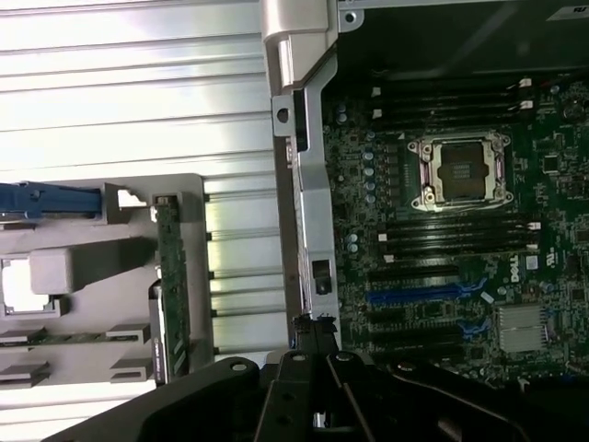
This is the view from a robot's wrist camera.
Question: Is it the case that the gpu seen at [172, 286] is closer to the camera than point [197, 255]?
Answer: Yes

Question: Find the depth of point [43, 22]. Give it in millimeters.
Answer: Point [43, 22] lies at roughly 362 mm from the camera.

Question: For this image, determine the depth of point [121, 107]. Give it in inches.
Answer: The estimated depth of point [121, 107] from the camera is 14.3 in.

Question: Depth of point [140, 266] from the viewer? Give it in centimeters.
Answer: The distance between the lens and point [140, 266] is 35.6 cm.

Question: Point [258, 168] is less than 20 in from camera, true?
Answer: Yes

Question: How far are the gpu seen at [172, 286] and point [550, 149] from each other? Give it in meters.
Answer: Going straight from the gpu seen at [172, 286] to point [550, 149] covers 0.381 m.

